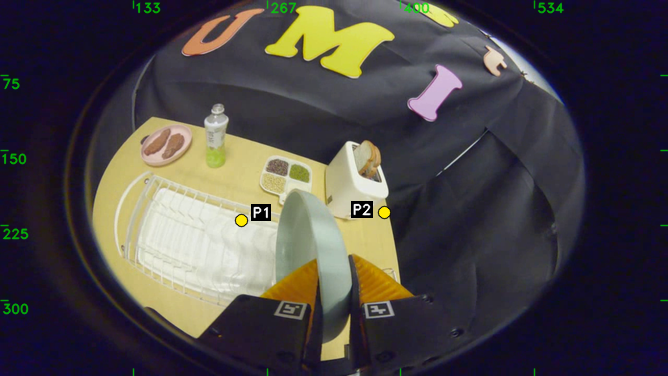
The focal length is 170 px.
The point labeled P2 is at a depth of 69 centimeters.
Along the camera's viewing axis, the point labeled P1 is 37 centimeters out.
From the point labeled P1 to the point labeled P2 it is 54 centimeters.
